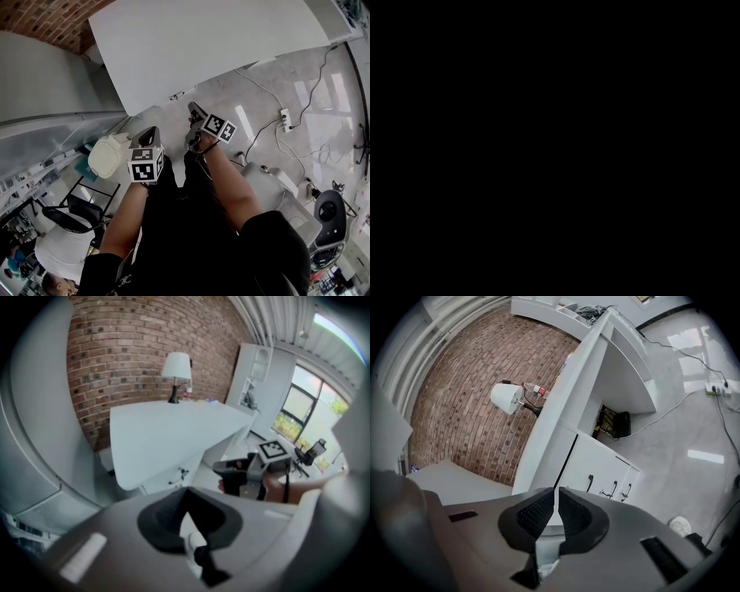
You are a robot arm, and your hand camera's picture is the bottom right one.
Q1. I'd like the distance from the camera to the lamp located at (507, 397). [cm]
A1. 44.9 cm or so.

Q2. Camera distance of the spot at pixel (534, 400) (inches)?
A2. I'd estimate 31.0 in.

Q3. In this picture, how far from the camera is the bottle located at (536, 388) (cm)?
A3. I'd estimate 57.8 cm.

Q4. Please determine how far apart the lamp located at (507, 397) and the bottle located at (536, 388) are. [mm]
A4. Close to 235 mm.

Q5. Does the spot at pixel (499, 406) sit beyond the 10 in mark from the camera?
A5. Yes.

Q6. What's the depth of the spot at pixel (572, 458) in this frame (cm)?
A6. Looks like 22.0 cm.

